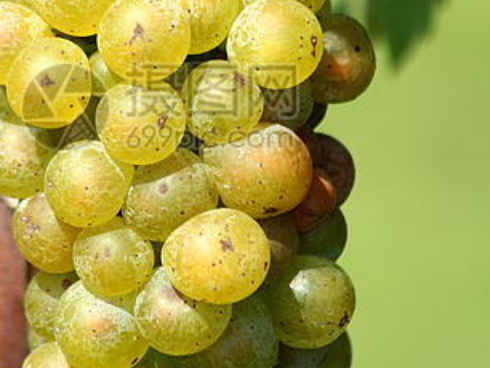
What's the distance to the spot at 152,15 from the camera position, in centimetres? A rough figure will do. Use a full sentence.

From where the picture was taken, the spot at 152,15 is about 26 centimetres away.

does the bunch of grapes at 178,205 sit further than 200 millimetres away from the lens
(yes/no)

yes

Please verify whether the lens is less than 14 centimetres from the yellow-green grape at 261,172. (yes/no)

no

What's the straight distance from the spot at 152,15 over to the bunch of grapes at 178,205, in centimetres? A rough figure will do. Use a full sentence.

Measured in 3D, the distance from the spot at 152,15 to the bunch of grapes at 178,205 is 3 centimetres.

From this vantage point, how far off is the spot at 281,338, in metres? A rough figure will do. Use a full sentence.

The camera is separated from the spot at 281,338 by 0.28 metres.

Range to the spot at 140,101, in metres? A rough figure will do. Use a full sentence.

Looking through the camera, the spot at 140,101 is about 0.26 metres away.

